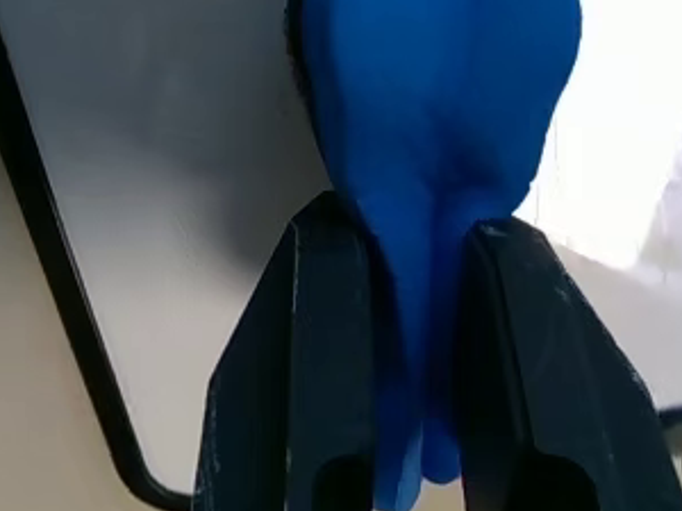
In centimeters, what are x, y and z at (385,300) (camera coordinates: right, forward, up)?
(0.5, 11.0, -0.5)

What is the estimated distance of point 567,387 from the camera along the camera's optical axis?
0.088m

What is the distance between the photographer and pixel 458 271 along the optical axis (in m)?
0.113

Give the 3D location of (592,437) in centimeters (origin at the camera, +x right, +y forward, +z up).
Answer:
(2.3, 8.3, -1.6)

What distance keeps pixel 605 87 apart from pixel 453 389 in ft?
0.175

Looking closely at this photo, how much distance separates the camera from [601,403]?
3.41 inches

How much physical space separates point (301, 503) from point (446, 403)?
0.043 metres

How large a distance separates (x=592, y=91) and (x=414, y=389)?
0.179ft

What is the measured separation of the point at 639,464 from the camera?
0.081 metres

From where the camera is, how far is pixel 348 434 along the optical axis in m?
0.081

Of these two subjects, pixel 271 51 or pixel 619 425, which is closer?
pixel 619 425

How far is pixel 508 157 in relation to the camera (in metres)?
0.112

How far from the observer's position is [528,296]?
98 millimetres

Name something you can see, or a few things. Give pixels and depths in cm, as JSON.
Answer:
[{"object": "blue eraser", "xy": [437, 71], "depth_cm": 10.7}]

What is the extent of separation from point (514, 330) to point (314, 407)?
0.024 meters

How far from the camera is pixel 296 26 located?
0.116 metres
